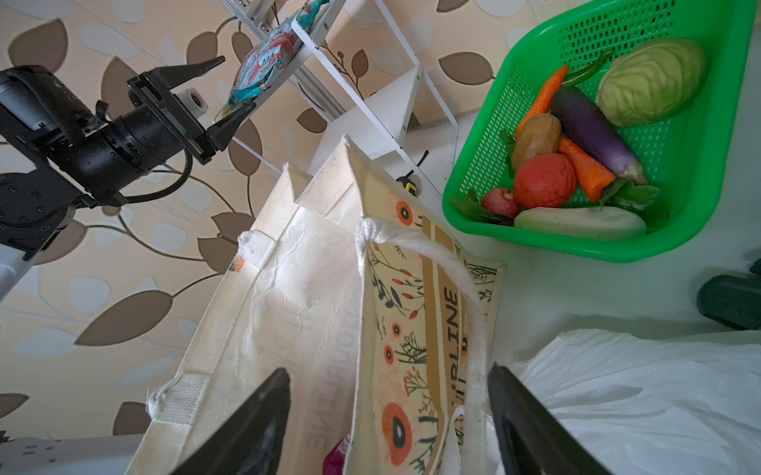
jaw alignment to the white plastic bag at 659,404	22.5 cm right / 13.3 cm down
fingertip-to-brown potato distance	39.7 cm
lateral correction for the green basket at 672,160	right
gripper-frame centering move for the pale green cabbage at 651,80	29.3 cm right / 9.5 cm up
